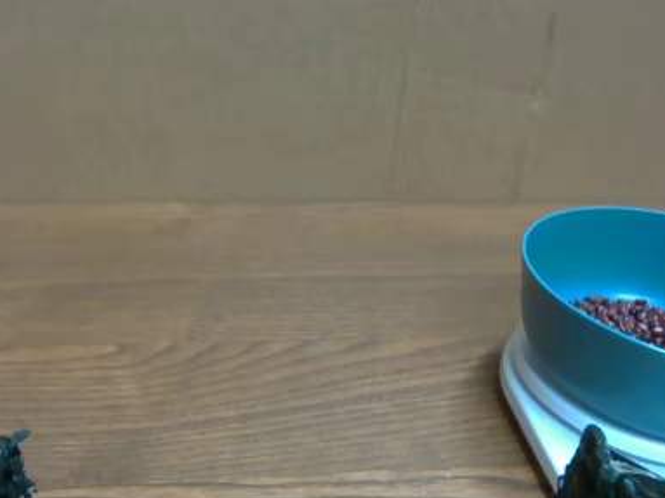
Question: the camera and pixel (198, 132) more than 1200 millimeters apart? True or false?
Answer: False

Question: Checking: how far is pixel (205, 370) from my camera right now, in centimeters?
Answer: 35.8 centimeters

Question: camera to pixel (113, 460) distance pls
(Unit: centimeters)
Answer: 28.8 centimeters

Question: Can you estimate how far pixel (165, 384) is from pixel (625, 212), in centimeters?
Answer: 31.4 centimeters

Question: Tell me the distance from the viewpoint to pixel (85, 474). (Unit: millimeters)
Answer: 279 millimeters

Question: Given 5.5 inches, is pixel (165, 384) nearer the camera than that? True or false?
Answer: False

